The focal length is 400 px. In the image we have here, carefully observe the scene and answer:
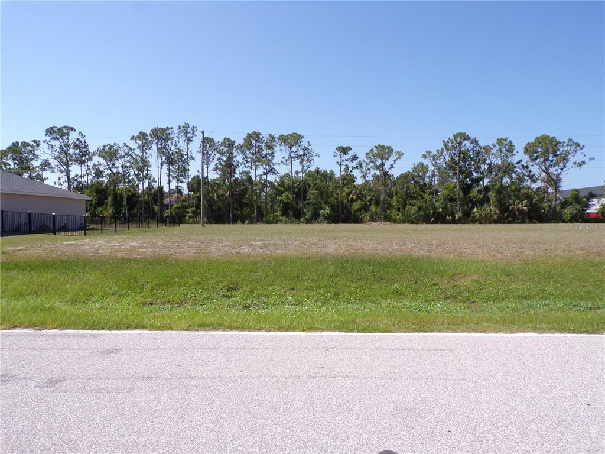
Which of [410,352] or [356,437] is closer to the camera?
[356,437]

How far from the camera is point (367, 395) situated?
385cm

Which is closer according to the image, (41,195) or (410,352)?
(410,352)

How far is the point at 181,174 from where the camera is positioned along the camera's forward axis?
2894 inches

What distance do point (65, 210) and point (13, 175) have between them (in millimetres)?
4617

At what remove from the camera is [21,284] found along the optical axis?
33.4 feet

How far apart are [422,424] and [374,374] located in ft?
3.59

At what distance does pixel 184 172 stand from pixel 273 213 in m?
18.3

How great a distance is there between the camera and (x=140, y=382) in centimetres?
418

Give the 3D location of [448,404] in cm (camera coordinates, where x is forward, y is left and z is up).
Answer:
(365, -134, -163)

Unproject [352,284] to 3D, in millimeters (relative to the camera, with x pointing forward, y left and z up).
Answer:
(10805, -1360, -1554)

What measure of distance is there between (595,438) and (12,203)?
114 ft

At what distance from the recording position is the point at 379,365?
185 inches

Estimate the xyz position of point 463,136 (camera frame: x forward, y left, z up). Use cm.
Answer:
(7219, -2931, 1651)

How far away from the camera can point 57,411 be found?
3523mm

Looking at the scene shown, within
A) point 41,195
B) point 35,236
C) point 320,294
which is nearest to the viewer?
point 320,294

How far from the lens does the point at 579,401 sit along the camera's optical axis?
3658 millimetres

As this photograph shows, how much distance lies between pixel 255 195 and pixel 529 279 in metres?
62.0

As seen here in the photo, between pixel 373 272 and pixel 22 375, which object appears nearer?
pixel 22 375

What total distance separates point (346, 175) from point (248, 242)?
188 feet

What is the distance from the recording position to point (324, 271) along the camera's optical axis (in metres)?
11.8

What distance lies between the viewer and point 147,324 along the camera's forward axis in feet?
21.9

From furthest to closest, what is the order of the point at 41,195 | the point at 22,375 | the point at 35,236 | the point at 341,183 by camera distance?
the point at 341,183 → the point at 41,195 → the point at 35,236 → the point at 22,375
